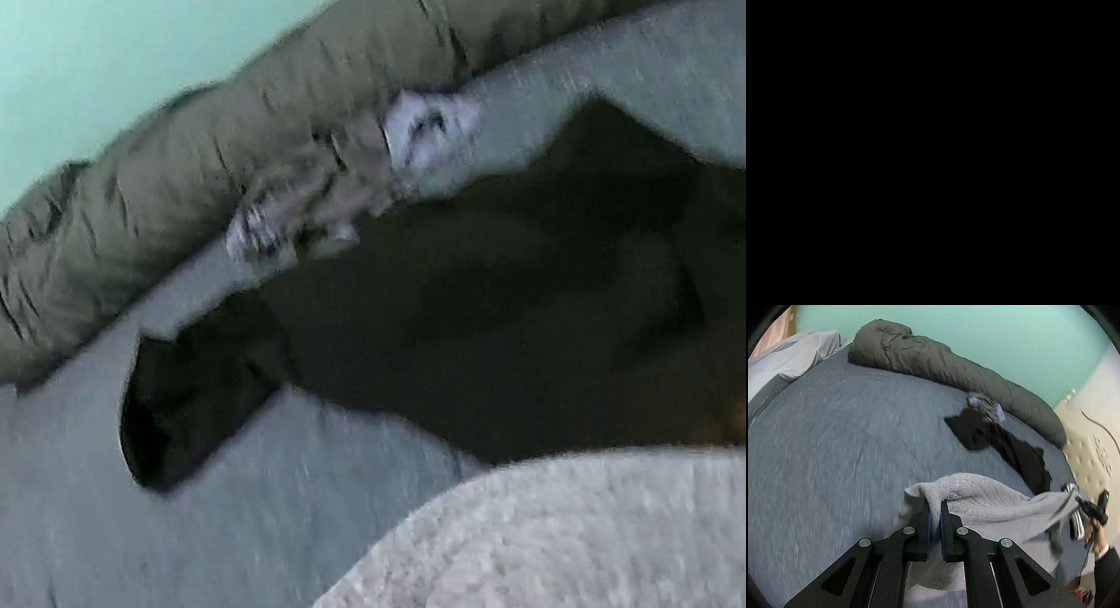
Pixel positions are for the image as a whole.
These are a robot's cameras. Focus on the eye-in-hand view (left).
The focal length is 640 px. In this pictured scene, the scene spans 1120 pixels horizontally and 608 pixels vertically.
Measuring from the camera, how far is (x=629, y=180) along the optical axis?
1.121 ft

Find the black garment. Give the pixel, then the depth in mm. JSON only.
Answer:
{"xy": [562, 279], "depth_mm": 334}

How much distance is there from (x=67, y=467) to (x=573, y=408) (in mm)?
658

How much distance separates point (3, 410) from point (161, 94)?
66.1 centimetres

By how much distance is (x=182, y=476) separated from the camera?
0.518 meters

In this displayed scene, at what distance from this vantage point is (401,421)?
41.1cm

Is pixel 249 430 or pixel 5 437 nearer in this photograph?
pixel 249 430

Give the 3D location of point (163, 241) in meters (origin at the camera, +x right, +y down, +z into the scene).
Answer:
(-0.283, -0.096, 0.843)

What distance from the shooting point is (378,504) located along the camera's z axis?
14.70 inches

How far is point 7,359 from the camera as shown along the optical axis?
3.168 feet

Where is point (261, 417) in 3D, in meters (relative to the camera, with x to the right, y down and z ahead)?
(-0.092, 0.090, 0.518)

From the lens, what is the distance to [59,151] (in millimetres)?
1194

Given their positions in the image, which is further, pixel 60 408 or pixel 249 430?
pixel 60 408

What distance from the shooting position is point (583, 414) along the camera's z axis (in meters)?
0.296

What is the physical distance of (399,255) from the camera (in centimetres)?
39.2

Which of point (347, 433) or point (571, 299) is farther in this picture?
point (347, 433)

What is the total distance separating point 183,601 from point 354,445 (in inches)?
6.83

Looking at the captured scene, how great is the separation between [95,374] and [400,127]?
0.530 m
